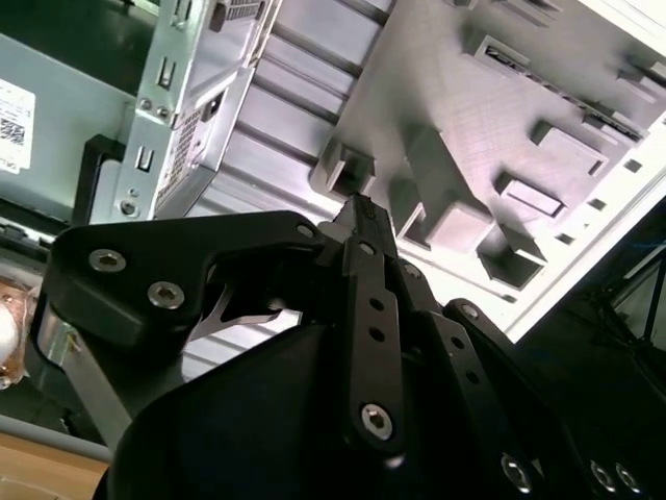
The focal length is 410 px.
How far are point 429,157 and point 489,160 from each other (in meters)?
0.073

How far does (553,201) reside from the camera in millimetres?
339

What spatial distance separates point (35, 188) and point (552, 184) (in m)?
0.357

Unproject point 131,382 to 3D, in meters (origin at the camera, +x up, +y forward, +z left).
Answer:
(-0.024, 0.071, 0.035)

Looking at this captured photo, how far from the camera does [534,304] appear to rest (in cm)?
41.8

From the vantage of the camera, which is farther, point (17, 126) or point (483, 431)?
point (17, 126)

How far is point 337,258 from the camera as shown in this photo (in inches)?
4.83

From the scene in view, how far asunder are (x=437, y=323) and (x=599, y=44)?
0.293 metres

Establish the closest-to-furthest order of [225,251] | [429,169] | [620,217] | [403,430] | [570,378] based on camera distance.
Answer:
1. [403,430]
2. [225,251]
3. [429,169]
4. [620,217]
5. [570,378]

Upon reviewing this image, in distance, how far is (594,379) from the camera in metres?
1.593

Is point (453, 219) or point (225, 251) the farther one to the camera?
point (453, 219)

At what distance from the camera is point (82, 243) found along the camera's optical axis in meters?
0.078

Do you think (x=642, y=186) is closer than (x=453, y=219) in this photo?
No

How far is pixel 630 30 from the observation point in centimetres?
28.3

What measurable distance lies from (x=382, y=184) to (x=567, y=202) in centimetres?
15.9

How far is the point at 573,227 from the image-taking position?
0.369 metres

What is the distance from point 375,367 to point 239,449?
28mm

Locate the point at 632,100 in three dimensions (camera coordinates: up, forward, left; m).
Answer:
(0.109, 0.304, -0.224)

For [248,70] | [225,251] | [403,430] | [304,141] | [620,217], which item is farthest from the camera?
[620,217]

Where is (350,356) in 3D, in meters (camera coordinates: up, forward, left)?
(-0.020, 0.077, -0.003)

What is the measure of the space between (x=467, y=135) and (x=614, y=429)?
2.040 m

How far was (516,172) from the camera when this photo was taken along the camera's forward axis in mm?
336

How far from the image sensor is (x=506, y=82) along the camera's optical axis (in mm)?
301
